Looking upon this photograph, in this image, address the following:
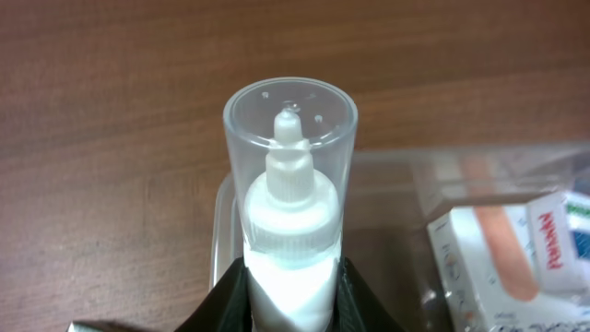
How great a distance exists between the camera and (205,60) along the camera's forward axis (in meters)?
0.29

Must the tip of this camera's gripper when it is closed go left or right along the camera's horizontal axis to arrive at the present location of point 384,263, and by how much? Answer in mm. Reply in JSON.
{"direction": "right", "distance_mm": 62}

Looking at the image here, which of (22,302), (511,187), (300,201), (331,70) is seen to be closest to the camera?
(300,201)

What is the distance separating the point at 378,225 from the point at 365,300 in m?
0.16

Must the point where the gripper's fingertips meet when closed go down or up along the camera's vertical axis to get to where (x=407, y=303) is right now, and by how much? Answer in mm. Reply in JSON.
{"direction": "down", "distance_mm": 56}

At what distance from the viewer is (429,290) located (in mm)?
198

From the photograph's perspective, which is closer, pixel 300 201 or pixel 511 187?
pixel 300 201

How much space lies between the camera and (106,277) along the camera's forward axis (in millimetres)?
198

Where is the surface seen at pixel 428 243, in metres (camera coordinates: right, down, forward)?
(0.094, 0.054, 0.212)

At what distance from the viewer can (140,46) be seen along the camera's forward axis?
29.6cm

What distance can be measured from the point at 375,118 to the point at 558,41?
23.0cm

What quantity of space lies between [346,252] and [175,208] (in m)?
0.13

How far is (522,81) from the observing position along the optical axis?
285mm

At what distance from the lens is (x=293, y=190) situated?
7.3 cm

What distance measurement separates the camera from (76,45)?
29.5 centimetres

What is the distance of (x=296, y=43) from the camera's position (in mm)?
301

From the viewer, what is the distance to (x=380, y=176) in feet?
0.78

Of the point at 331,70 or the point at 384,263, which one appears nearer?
the point at 384,263

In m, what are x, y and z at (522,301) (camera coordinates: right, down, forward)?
(0.120, 0.071, 0.157)

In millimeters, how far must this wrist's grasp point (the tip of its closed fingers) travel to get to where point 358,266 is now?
123

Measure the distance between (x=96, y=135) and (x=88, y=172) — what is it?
0.04m

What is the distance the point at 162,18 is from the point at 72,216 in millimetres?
218

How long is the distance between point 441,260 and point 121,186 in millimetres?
234

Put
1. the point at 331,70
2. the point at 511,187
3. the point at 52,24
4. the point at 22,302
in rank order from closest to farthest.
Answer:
the point at 22,302 → the point at 511,187 → the point at 331,70 → the point at 52,24

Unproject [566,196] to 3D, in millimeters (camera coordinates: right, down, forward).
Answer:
(143, 16, 156)

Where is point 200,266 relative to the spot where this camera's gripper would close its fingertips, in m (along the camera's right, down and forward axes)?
(-0.064, 0.034, 0.107)

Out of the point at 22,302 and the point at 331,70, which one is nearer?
the point at 22,302
